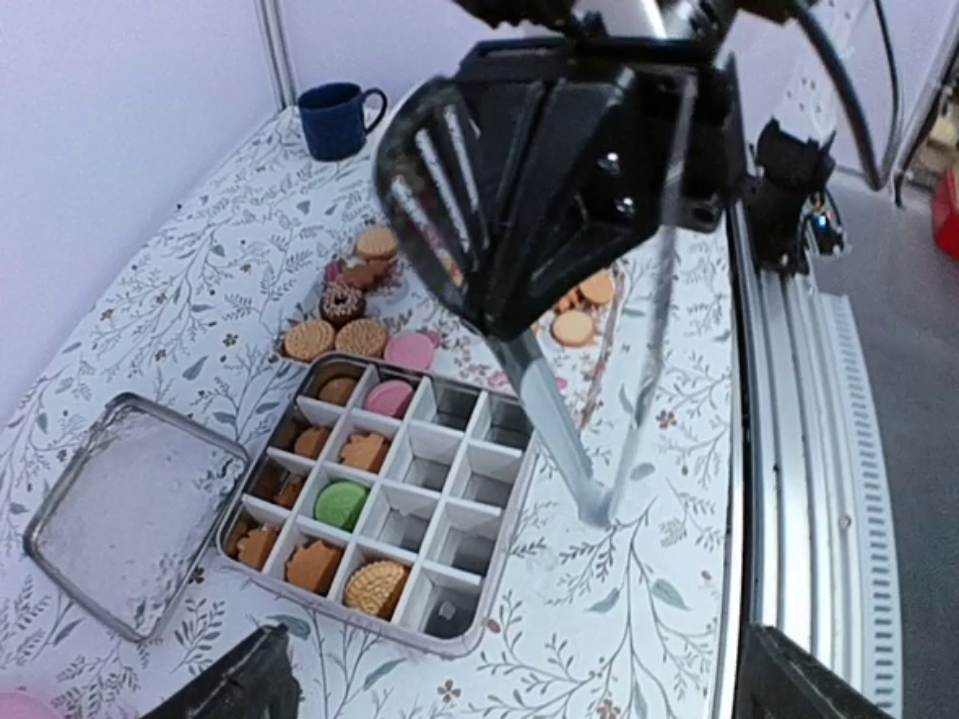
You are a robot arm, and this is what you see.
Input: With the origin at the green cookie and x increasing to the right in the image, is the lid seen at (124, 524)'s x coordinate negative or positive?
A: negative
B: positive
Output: A
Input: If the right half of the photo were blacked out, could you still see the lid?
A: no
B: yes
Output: B
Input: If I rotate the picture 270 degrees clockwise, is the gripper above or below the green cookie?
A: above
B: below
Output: A
